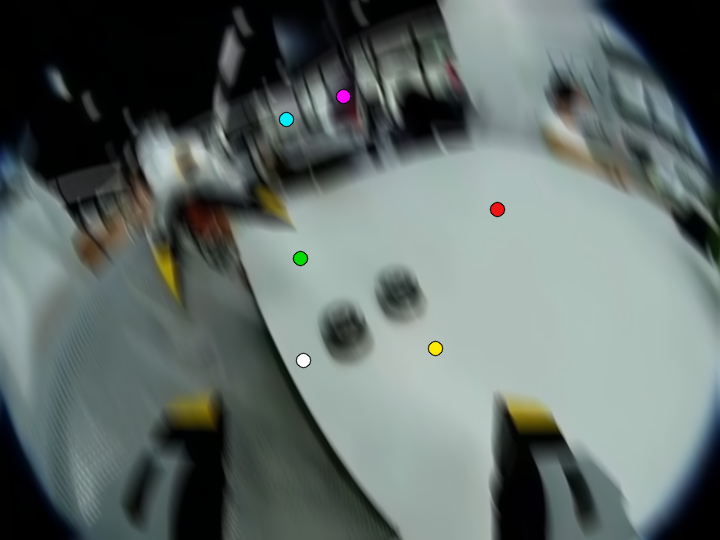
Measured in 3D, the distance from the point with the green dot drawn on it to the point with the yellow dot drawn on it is 235 millimetres.
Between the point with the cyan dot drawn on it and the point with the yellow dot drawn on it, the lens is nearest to the point with the yellow dot drawn on it.
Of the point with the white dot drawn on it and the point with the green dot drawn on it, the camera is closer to the point with the white dot drawn on it.
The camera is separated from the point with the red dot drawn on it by 344 millimetres.
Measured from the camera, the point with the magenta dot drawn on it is 637 millimetres away.
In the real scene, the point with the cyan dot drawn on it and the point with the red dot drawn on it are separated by 5007 millimetres, point to point.
